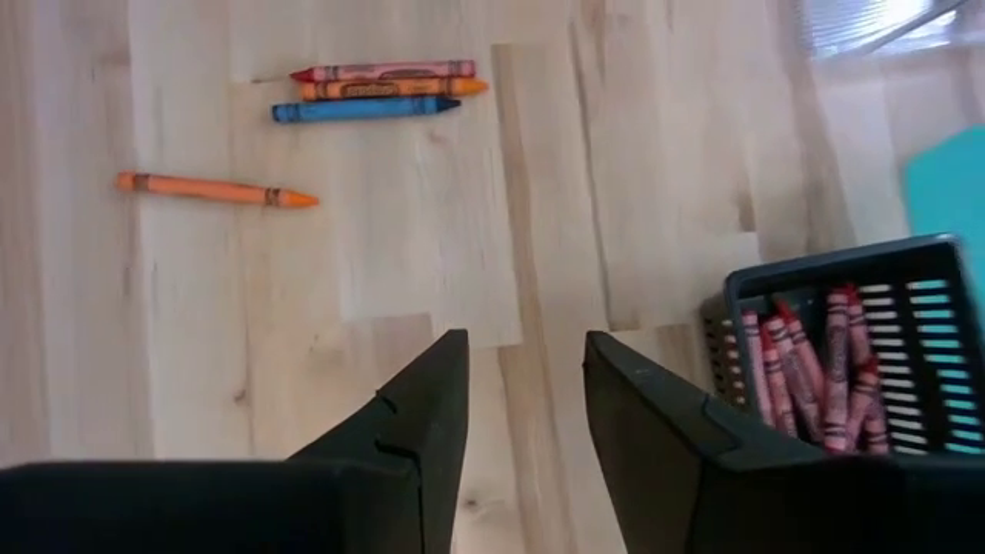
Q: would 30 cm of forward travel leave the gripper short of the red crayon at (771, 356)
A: No.
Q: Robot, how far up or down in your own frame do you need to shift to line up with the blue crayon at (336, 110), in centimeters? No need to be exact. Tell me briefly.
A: Shift 4 cm up to line up.
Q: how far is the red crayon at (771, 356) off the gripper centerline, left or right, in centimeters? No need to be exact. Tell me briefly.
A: 13 cm right, more or less.
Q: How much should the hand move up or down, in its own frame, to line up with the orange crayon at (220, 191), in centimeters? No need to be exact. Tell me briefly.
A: It's 1 cm up.
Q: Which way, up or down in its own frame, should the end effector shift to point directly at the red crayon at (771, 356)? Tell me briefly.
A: Go down.
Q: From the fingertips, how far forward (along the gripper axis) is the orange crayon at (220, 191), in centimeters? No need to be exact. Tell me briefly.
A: Approx. 14 cm.
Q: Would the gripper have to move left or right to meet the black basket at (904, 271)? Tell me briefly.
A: I'd say right.
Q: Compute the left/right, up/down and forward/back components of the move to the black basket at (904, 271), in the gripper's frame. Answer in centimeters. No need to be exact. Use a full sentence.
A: It's 19 cm right, 3 cm down and 12 cm forward in the gripper's frame.
